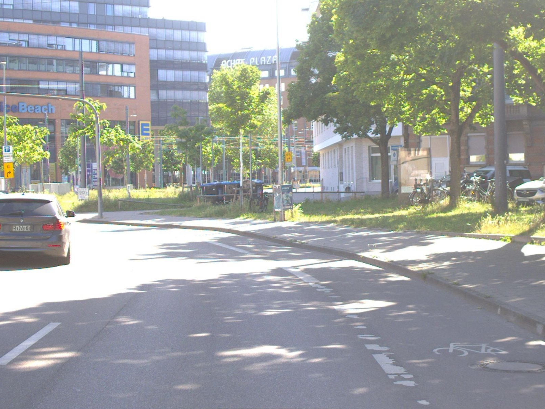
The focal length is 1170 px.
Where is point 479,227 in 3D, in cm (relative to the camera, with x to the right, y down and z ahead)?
(494, 55, 2797)

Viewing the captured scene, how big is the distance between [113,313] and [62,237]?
27.7 feet

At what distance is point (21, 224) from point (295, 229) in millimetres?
13782

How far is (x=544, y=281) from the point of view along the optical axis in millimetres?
16083

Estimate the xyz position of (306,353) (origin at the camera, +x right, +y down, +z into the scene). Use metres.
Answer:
(0.31, 1.32, 10.42)

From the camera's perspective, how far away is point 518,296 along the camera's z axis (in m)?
14.6

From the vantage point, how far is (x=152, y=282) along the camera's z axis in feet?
59.4

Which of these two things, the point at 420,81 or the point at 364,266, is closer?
the point at 364,266

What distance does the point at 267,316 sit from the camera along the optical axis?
43.8ft

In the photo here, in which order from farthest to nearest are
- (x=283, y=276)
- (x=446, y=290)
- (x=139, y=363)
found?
1. (x=283, y=276)
2. (x=446, y=290)
3. (x=139, y=363)

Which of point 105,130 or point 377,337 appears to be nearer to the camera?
point 377,337

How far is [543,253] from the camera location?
20392mm

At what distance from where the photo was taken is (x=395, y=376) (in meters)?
9.18

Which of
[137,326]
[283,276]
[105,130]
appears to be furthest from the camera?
[105,130]

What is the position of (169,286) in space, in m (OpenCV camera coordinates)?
(-1.53, 1.21, 17.30)

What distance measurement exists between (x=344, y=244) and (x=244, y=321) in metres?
14.3

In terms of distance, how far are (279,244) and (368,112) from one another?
71.3 feet

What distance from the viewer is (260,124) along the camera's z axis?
48.9m

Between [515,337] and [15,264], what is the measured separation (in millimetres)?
12779

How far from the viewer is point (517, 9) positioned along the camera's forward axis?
21.9 m

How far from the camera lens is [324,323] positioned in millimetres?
12721

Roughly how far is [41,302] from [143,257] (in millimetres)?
9745

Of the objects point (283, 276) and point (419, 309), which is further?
point (283, 276)
